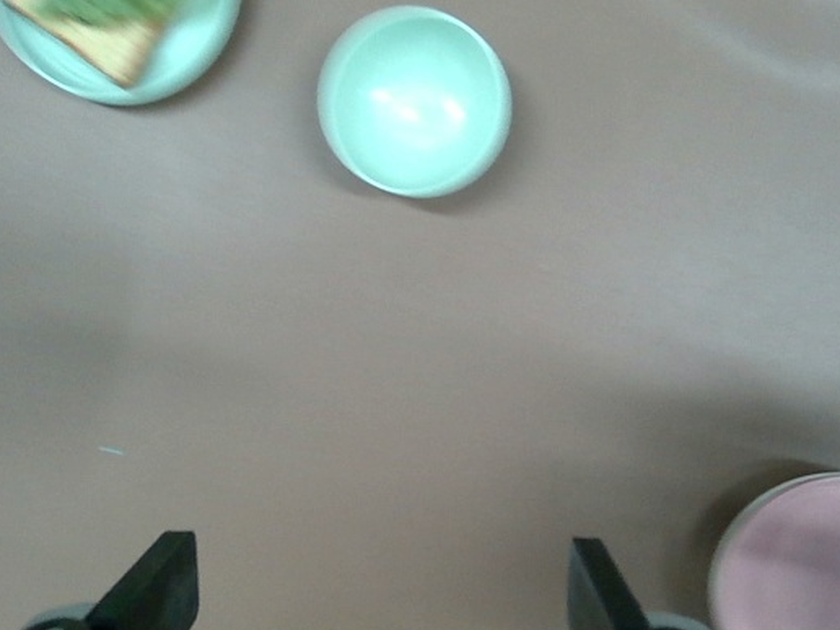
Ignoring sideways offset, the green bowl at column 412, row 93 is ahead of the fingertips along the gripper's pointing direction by 0.361 m.
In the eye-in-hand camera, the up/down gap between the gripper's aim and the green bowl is 0.223 m up.
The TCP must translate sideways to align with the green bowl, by 0.001 m right.
